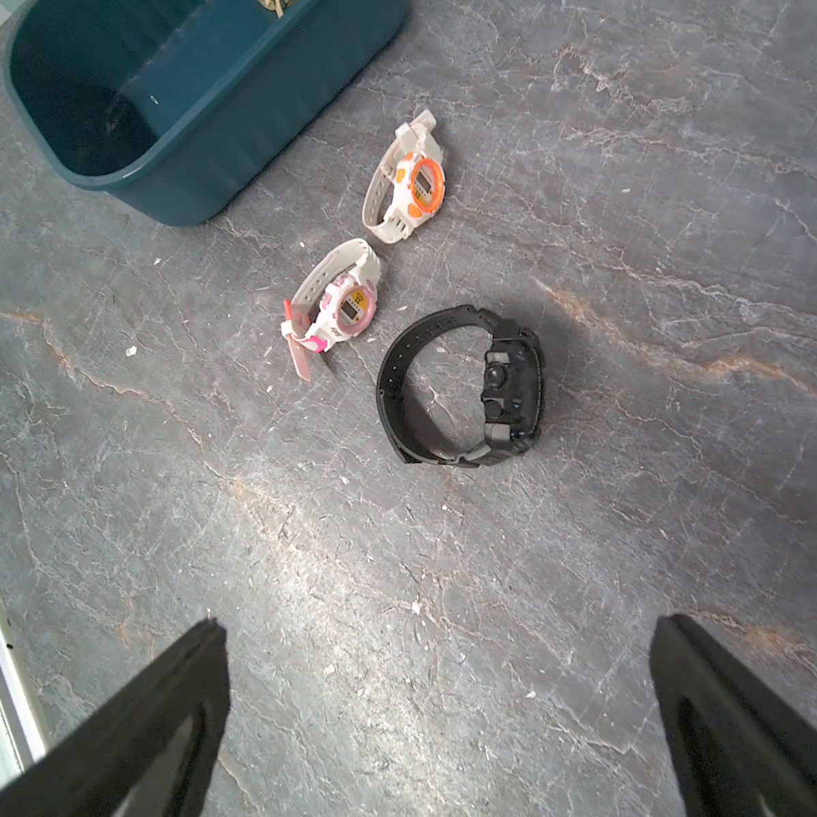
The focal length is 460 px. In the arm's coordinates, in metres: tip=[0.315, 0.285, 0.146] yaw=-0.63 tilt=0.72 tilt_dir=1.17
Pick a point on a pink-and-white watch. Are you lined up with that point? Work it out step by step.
Pink-and-white watch: at (331, 308)
Where the gripper would land, going straight down: (495, 575)
Gap right in the picture ≈ -0.079 m
Gap up in the picture ≈ 0.123 m
Picture right, in the arm's axes = (cos(yaw), sin(yaw)) = (cos(-0.63), sin(-0.63)) = (0.808, -0.589)
Picture up, in the arm's axes = (-sin(yaw), cos(yaw)) = (0.589, 0.808)
Move = gap right × picture right + gap up × picture up = -0.079 × (0.808, -0.589) + 0.123 × (0.589, 0.808) = (0.009, 0.146) m
Goal = tip + move = (0.315, 0.285) + (0.009, 0.146) = (0.324, 0.431) m
Length of the move = √(0.009² + 0.146²) = 0.146 m
Lined up (within 0.02 m)? 0.146 ≥ 0.02, so no
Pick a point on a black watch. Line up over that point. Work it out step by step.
Black watch: at (513, 361)
Where the gripper would land, going straight down: (495, 575)
Gap right in the picture ≈ 0.014 m
Gap up in the picture ≈ 0.084 m
Picture right, in the arm's axes = (cos(yaw), sin(yaw)) = (cos(-0.63), sin(-0.63)) = (0.808, -0.589)
Picture up, in the arm's axes = (-sin(yaw), cos(yaw)) = (0.589, 0.808)
Move = gap right × picture right + gap up × picture up = 0.014 × (0.808, -0.589) + 0.084 × (0.589, 0.808) = (0.061, 0.060) m
Goal = tip + move = (0.315, 0.285) + (0.061, 0.060) = (0.376, 0.345) m
Length of the move = √(0.061² + 0.060²) = 0.086 m
Already lined up (within 0.02 m)? 0.086 ≥ 0.02, so no
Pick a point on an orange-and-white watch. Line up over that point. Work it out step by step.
Orange-and-white watch: at (408, 171)
Where the gripper would land, going straight down: (495, 575)
Gap right in the picture ≈ -0.038 m
Gap up in the picture ≈ 0.190 m
Picture right, in the arm's axes = (cos(yaw), sin(yaw)) = (cos(-0.63), sin(-0.63)) = (0.808, -0.589)
Picture up, in the arm's axes = (-sin(yaw), cos(yaw)) = (0.589, 0.808)
Move = gap right × picture right + gap up × picture up = -0.038 × (0.808, -0.589) + 0.190 × (0.589, 0.808) = (0.081, 0.176) m
Goal = tip + move = (0.315, 0.285) + (0.081, 0.176) = (0.396, 0.461) m
Length of the move = √(0.081² + 0.176²) = 0.194 m
Already lined up (within 0.02 m)? 0.194 ≥ 0.02, so no
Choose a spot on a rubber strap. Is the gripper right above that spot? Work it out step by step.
Rubber strap: at (463, 316)
Where the gripper would land, going straight down: (495, 575)
Gap right in the picture ≈ -0.011 m
Gap up in the picture ≈ 0.116 m
Picture right, in the arm's axes = (cos(yaw), sin(yaw)) = (cos(-0.63), sin(-0.63)) = (0.808, -0.589)
Picture up, in the arm's axes = (-sin(yaw), cos(yaw)) = (0.589, 0.808)
Move = gap right × picture right + gap up × picture up = -0.011 × (0.808, -0.589) + 0.116 × (0.589, 0.808) = (0.059, 0.100) m
Goal = tip + move = (0.315, 0.285) + (0.059, 0.100) = (0.374, 0.385) m
Length of the move = √(0.059² + 0.100²) = 0.116 m
Lined up (within 0.02 m)? 0.116 ≥ 0.02, so no
